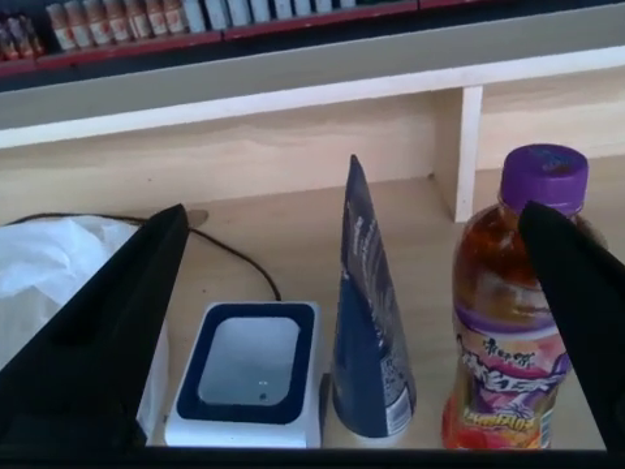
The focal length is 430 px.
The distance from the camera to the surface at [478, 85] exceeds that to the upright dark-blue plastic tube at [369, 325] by 17.8 centimetres.
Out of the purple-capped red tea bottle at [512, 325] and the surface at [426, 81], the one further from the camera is the surface at [426, 81].
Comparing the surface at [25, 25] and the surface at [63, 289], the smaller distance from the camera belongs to the surface at [63, 289].
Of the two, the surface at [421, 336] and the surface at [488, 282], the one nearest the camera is the surface at [488, 282].
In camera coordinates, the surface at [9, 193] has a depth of 57.9 centimetres.
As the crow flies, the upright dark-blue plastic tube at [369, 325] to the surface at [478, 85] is 27.8 centimetres.
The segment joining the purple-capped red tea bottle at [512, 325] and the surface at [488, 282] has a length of 2.0 centimetres.
